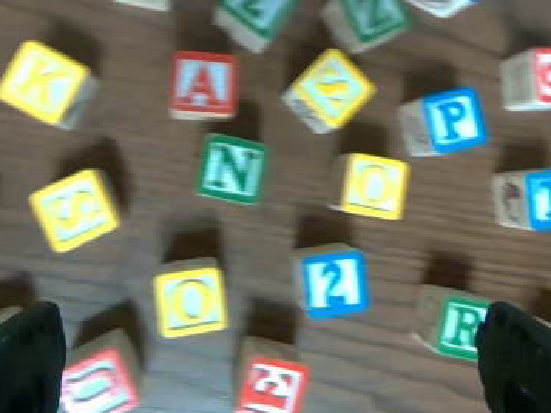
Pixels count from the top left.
**Question:** A vertical partition drawn in the image halfway between the green-edged cube at <255, 8> and the yellow block at <73, 207> splits the picture in two. Which part holds the yellow block at <73, 207>: right or left?
**Answer:** left

**Question:** Would a hand coming straight in from the left edge of the frame pass the yellow block at <73, 207>'s horizontal position before reaching the green-edged cube at <255, 8>'s?
**Answer:** yes

**Question:** If this image loads line by line from the top down, which of the green-edged cube at <255, 8> or the yellow block at <73, 207> appears on screen first?
**Answer:** the green-edged cube

